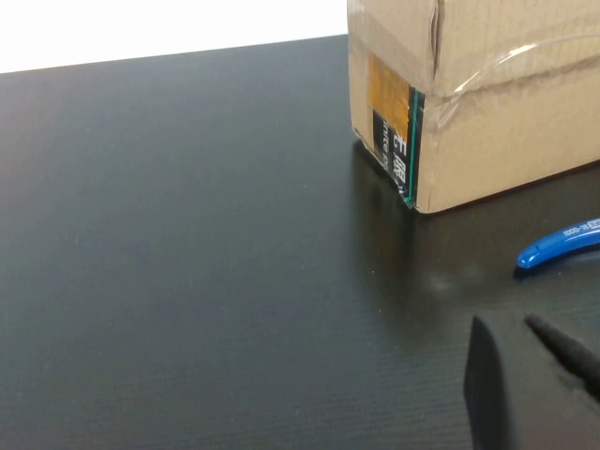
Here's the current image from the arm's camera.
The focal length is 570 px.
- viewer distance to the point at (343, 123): 16.8 inches.
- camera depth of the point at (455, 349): 10.4 inches.
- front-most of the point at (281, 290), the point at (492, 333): The point at (492, 333).
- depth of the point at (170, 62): 21.0 inches.
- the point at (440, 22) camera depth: 10.2 inches.
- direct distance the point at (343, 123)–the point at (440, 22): 6.7 inches.
